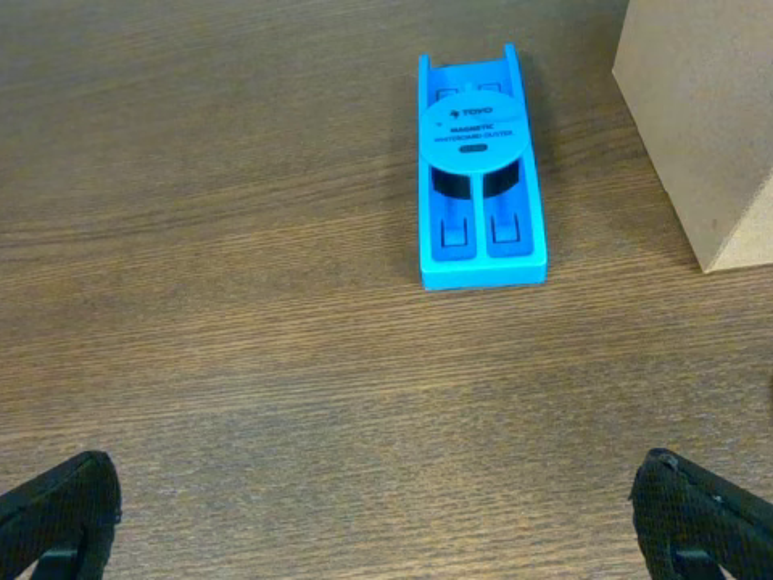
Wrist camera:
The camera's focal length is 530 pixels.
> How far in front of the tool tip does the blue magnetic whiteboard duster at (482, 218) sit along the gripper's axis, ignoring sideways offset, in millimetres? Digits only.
143
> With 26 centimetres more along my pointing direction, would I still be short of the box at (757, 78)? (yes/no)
no
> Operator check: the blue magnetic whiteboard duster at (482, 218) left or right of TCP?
right
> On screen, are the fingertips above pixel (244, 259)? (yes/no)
no
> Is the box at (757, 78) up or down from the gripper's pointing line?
up
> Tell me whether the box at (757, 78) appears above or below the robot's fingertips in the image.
above
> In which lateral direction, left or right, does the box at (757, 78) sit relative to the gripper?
right
